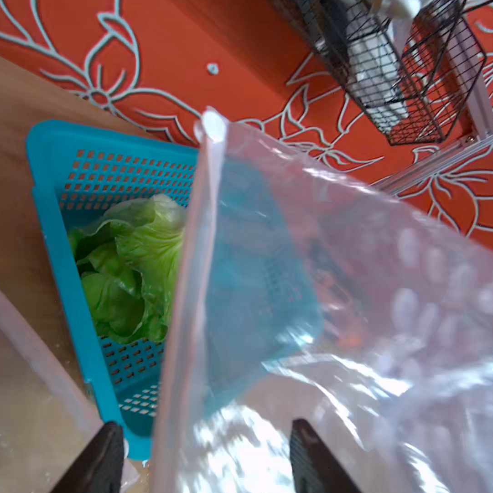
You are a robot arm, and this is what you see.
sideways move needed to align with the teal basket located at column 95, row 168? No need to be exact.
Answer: Left: 0.11 m.
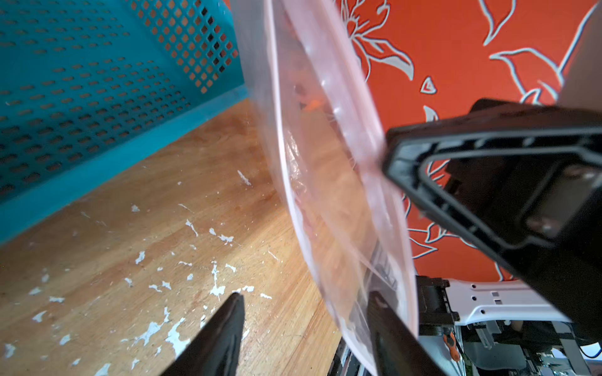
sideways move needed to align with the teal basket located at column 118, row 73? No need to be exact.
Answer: Left: 0.21 m.
